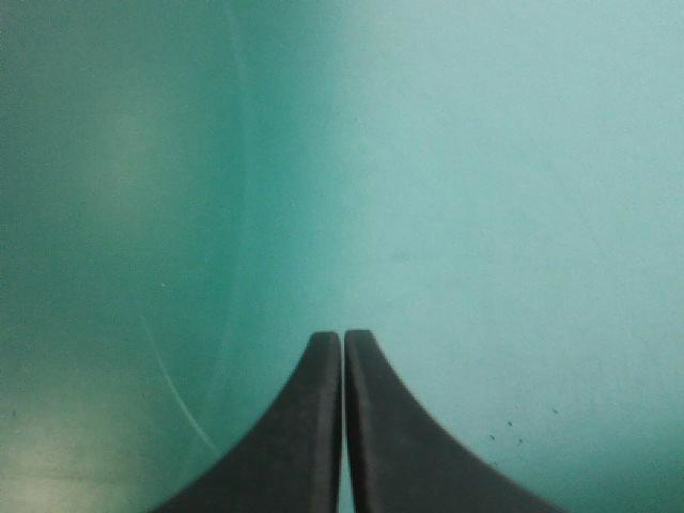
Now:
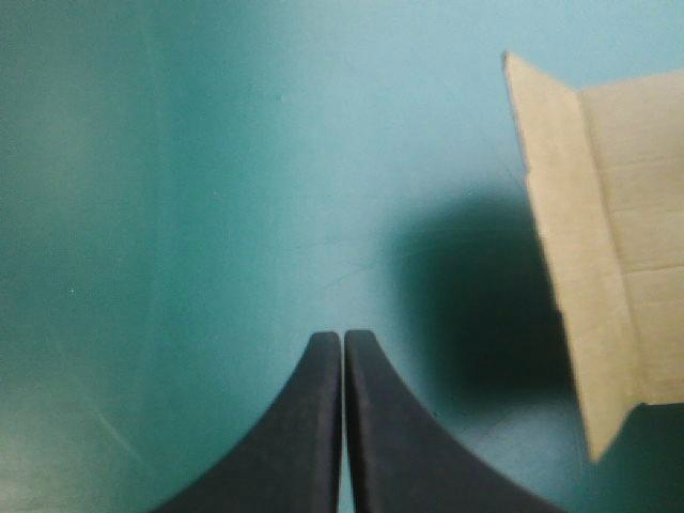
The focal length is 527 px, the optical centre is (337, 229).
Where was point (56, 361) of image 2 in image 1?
[144, 348]
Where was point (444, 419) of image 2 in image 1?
[498, 438]
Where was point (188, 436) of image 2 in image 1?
hidden
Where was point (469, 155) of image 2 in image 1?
[535, 185]
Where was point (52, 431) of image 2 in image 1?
[137, 412]
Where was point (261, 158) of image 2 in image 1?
[337, 176]
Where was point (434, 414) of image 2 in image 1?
[489, 432]
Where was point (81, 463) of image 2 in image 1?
[161, 444]
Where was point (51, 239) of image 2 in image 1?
[147, 237]
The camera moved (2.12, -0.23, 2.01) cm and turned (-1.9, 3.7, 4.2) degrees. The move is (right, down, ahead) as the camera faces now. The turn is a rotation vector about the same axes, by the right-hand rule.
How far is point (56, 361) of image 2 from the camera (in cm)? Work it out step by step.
Match in image 1: (144, 348)
Lens distortion: small
Corrected for the turn = (144, 348) rotated by (1.9, -3.7, -4.2) degrees = (115, 348)
Disparity in x = 115 - 56 = 59 px
Pixels from centre = 115 - 337 = -222 px
Depth = (focal length * move right - pixels from centre * move ahead) / disparity = (527 * 2.12 - (-222) * 2.01) / 59 = (1117.24 - (-446.22)) / 59 = 1563.46 / 59 = 26.5 cm
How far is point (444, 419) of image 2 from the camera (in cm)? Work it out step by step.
Match in image 1: (498, 438)
Lens distortion: small
Corrected for the turn = (498, 438) rotated by (1.9, -3.7, -4.2) degrees = (473, 404)
Disparity in x = 473 - 444 = 29 px
Pixels from centre = 473 - 337 = 136 px
Depth = (focal length * move right - pixels from centre * move ahead) / disparity = (527 * 2.12 - 136 * 2.01) / 29 = (1117.24 - 273.36) / 29 = 843.88 / 29 = 29.1 cm
